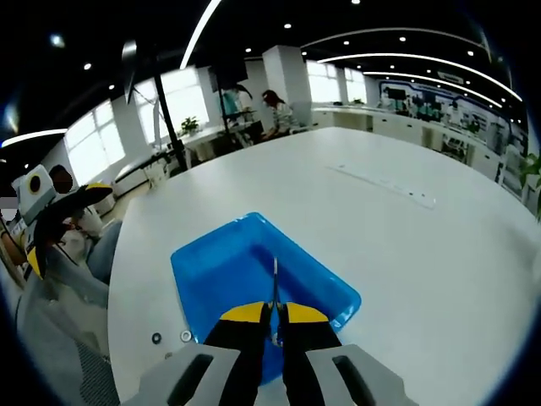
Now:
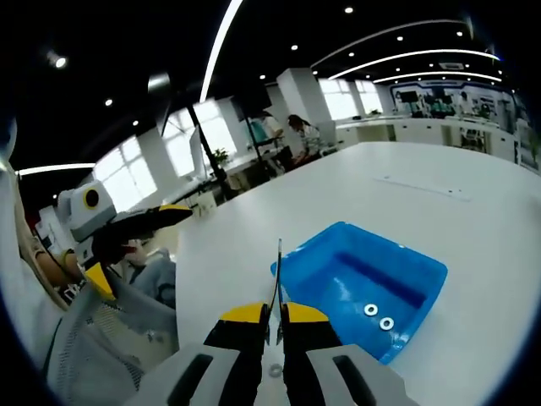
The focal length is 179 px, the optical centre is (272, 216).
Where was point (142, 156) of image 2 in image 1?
[114, 120]
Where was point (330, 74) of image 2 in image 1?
[319, 57]
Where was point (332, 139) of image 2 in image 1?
[306, 120]
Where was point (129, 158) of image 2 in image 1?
[101, 123]
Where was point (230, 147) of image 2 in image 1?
[202, 116]
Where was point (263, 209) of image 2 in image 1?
[205, 186]
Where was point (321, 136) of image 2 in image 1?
[294, 115]
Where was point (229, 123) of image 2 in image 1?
[205, 91]
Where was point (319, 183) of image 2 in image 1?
[269, 163]
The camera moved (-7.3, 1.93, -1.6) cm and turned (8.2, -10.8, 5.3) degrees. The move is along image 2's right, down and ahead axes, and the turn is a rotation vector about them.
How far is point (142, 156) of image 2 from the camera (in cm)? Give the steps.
Match in image 1: (114, 120)
Lens distortion: too large to triangulate
Depth ≈ 329.6 cm
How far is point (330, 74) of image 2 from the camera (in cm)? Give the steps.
Match in image 1: (319, 57)
Lens distortion: too large to triangulate
Depth ≈ 391.4 cm
